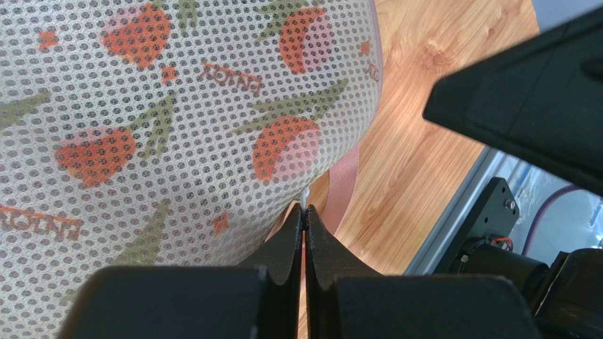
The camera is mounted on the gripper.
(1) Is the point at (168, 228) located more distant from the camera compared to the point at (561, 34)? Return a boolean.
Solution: true
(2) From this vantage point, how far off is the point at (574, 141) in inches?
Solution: 2.7 inches
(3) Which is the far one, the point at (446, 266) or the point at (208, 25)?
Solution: the point at (446, 266)
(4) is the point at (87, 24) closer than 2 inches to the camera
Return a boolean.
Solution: false
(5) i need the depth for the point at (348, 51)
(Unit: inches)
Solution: 4.9 inches
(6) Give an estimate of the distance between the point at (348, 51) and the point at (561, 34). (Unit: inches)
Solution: 2.9 inches
